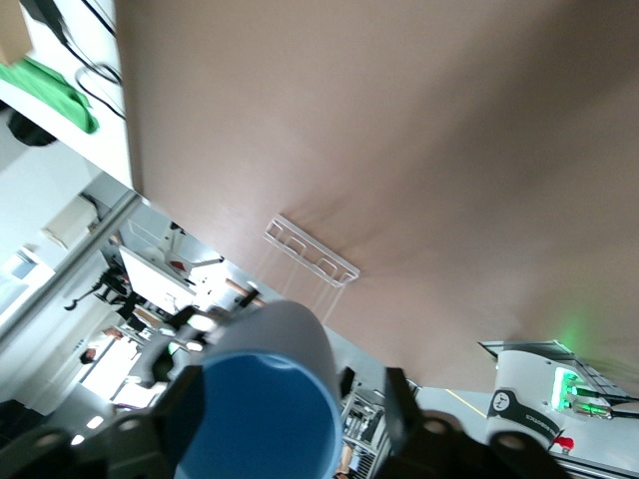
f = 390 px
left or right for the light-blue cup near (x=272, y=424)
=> left
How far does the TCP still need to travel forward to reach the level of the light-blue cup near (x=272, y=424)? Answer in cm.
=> That'd be 5.3 centimeters.
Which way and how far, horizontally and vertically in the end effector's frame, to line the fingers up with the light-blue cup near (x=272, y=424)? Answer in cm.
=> Shift 1.8 centimeters to the left and 5.3 centimeters down.
